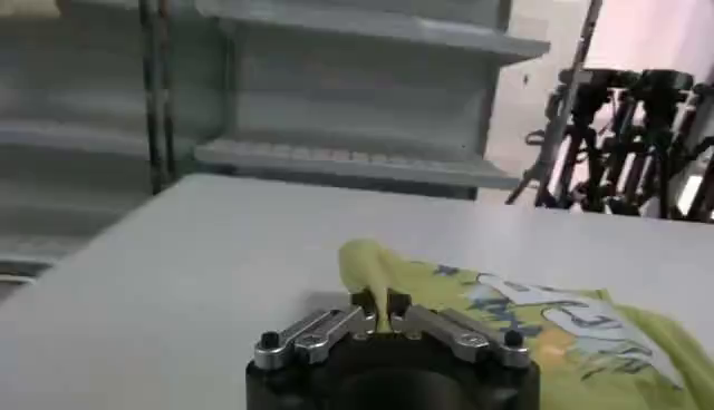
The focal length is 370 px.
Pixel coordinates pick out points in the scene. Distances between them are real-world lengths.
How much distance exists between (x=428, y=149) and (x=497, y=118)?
31.3 centimetres

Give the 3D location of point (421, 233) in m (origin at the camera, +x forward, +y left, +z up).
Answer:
(0.450, -0.077, -0.029)

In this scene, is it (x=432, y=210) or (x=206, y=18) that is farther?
(x=206, y=18)

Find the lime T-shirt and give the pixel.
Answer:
(524, 324)

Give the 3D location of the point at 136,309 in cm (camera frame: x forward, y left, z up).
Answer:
(26.1, 15.8, -7.1)

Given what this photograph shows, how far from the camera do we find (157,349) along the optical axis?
229 millimetres

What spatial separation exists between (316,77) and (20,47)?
0.966 m

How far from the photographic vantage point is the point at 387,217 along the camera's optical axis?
1.593ft

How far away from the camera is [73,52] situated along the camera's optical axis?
121.8 centimetres

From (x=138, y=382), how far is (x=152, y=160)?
31.60 inches

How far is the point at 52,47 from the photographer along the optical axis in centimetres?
121.0

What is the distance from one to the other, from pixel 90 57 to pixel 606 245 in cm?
153.8

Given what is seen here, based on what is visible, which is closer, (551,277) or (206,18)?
(551,277)

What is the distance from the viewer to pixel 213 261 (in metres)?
0.334

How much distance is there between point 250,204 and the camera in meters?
0.478

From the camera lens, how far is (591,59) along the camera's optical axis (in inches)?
59.64

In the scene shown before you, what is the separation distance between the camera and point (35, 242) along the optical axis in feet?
4.093

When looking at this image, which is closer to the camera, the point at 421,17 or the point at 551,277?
the point at 551,277
